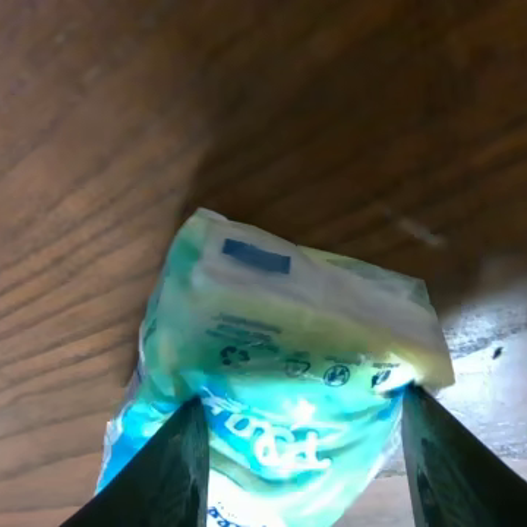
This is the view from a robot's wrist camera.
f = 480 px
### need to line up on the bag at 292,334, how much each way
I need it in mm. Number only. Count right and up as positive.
[0, 25]

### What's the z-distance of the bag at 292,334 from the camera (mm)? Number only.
83

